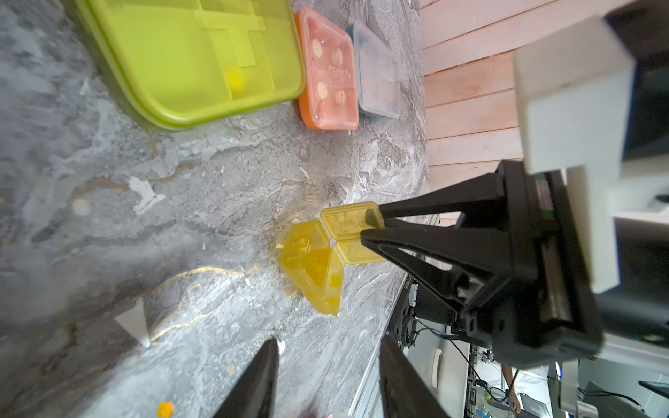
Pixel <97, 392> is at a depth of 3.3in.
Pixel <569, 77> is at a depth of 2.6in.
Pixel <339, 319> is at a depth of 8.8in.
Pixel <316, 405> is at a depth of 7.8in.
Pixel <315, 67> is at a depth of 6.2in.
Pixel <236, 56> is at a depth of 4.0in.
